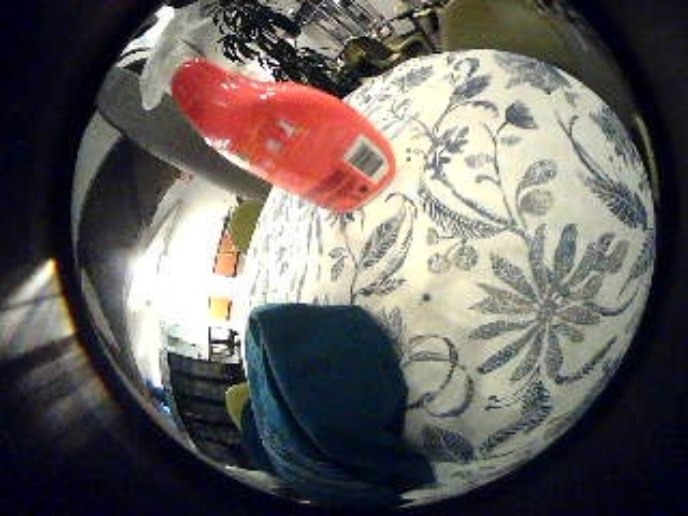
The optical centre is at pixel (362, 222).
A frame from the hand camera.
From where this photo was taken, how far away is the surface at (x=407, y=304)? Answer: About 11.2 centimeters from the camera.
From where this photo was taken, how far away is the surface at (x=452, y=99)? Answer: About 14.7 centimeters from the camera.
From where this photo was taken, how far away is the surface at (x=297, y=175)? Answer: About 13.1 centimeters from the camera.
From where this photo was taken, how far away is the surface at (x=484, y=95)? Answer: About 12.0 centimeters from the camera.
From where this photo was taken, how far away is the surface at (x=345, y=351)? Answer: About 8.7 centimeters from the camera.
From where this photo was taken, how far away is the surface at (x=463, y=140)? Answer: About 12.5 centimeters from the camera.
